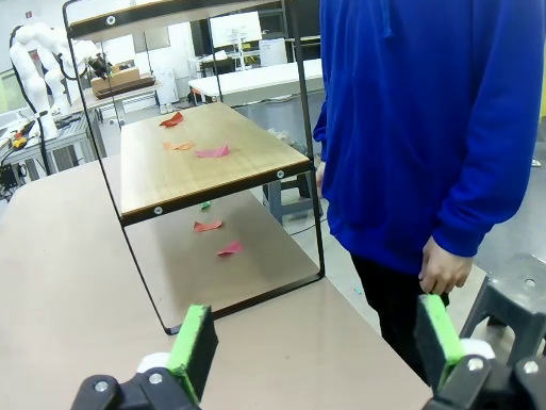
In this image, the depth of the blue hoodie seen at (427, 95) is roughly 44 centimetres.
The camera is separated from the shelf seen at (208, 163) by 43 centimetres.
Out of the spot at (112, 25) and the grey stool seen at (523, 290), closest to the camera is the spot at (112, 25).
